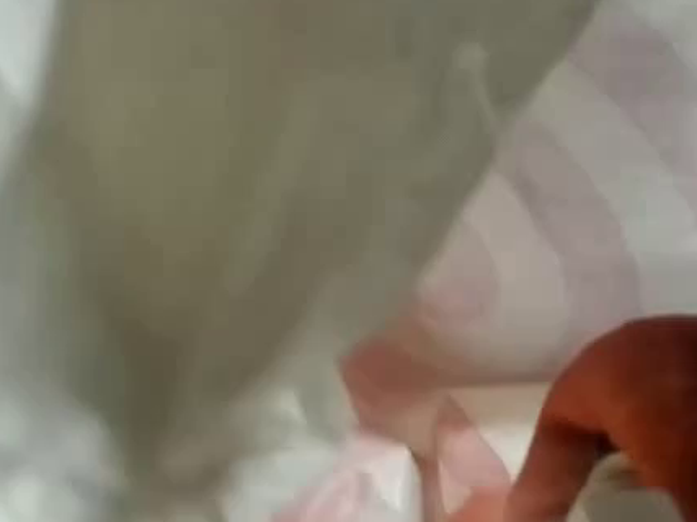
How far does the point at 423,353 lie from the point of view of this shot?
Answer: 13.8 inches
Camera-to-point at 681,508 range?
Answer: 4.8 inches
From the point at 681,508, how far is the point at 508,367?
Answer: 8.6 inches
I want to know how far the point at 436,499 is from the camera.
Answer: 13.4 inches
